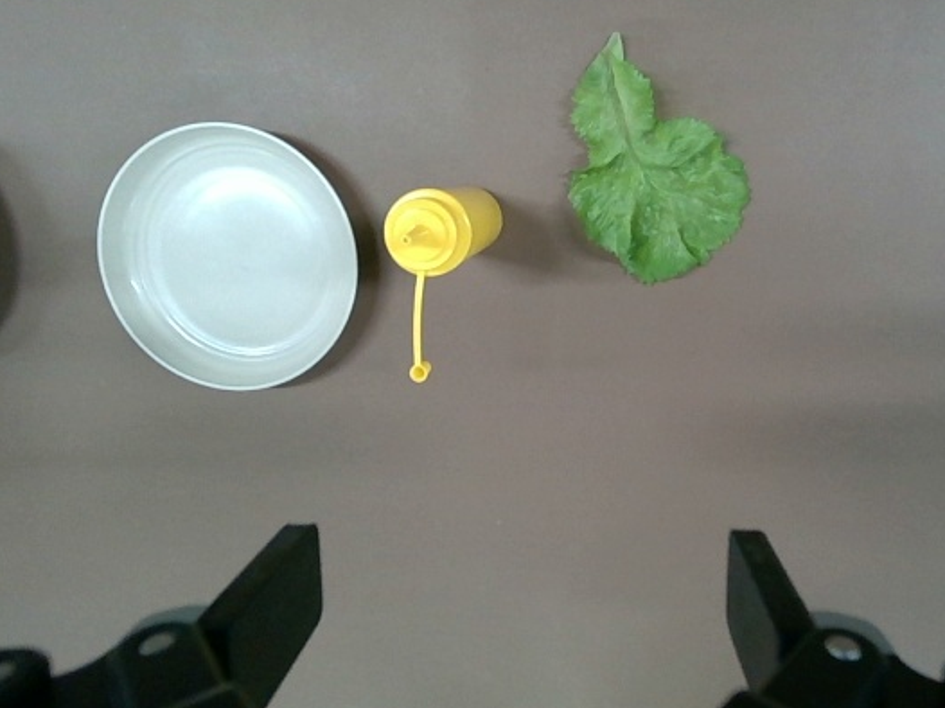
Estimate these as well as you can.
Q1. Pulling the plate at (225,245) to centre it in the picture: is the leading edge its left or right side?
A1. right

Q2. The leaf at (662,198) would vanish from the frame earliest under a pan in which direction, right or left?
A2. left

